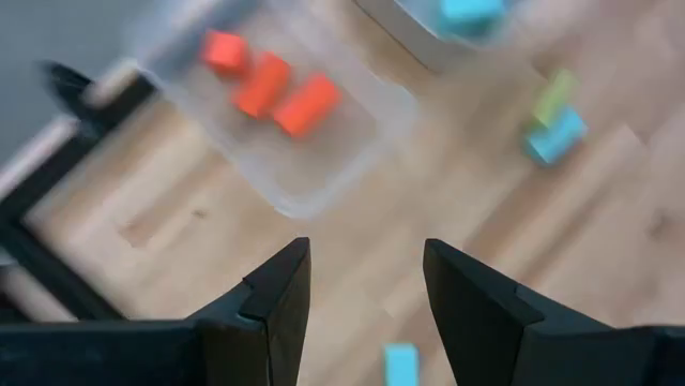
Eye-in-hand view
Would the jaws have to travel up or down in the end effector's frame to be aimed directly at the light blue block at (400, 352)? Down.
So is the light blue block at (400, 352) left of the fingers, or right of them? Right.
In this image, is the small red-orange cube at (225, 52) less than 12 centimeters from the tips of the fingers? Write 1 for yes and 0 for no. 0
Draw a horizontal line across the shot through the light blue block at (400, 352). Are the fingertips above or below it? Above.
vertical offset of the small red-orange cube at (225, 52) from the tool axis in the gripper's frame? 71 millimeters up.
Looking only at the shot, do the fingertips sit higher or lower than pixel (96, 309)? Higher.
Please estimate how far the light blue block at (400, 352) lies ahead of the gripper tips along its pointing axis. 165 millimeters.
